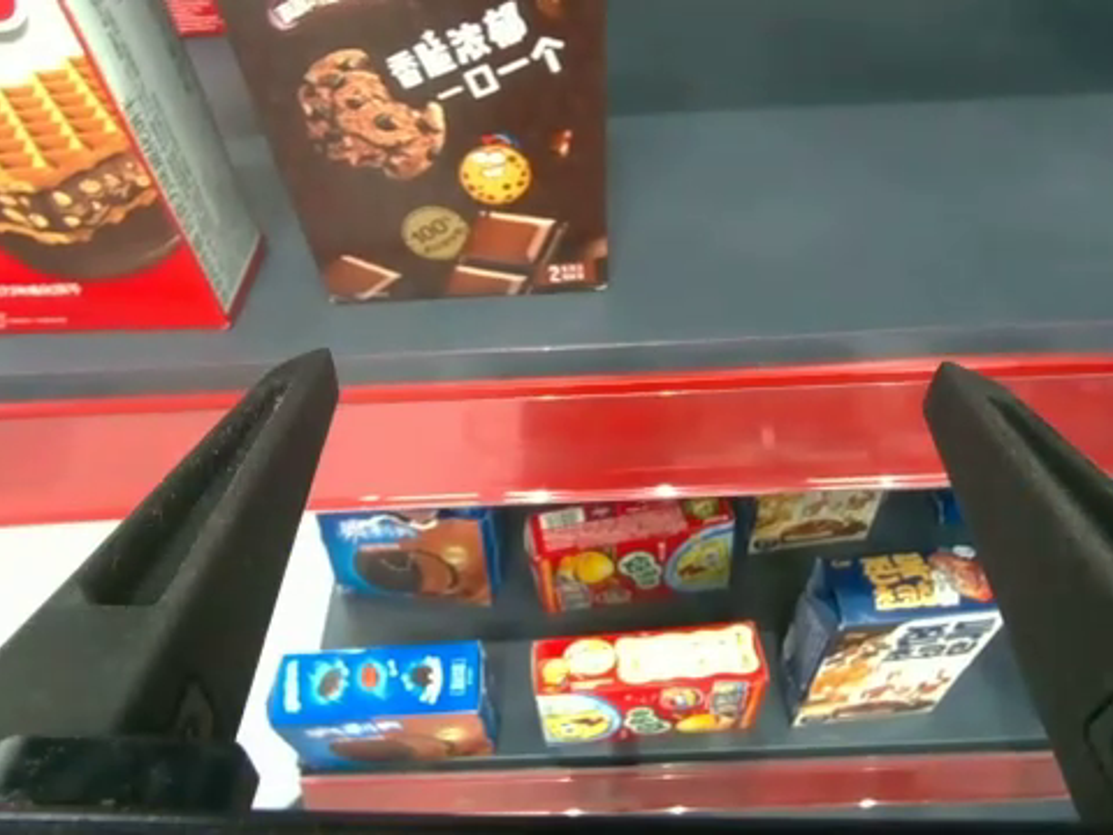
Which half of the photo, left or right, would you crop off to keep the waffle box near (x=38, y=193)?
right
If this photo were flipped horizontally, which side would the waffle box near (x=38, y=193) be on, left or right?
right
